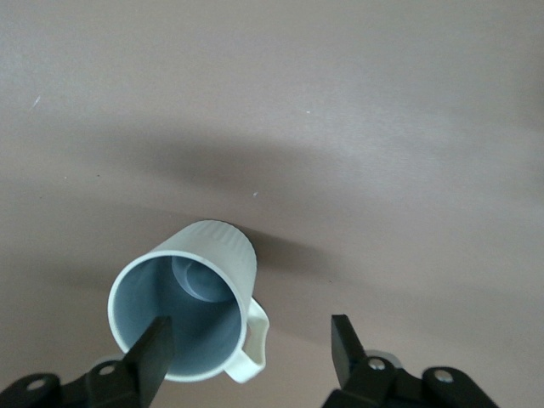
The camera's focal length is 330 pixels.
The small handle at (252, 344) — depth? 295mm, roughly.
Which is farther from the spot the photo was taken from, point (73, 212) or point (45, 388)? Point (73, 212) is the more distant one.
Depth to point (369, 55), please. Roughly 246mm from the viewpoint.
